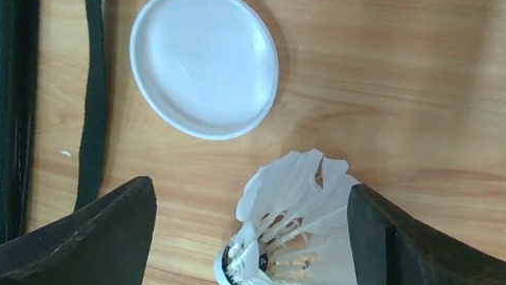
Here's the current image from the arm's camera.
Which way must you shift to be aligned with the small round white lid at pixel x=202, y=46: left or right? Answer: Left
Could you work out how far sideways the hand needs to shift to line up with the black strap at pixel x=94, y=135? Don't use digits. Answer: Left three inches
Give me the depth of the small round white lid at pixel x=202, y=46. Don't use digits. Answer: Seven inches
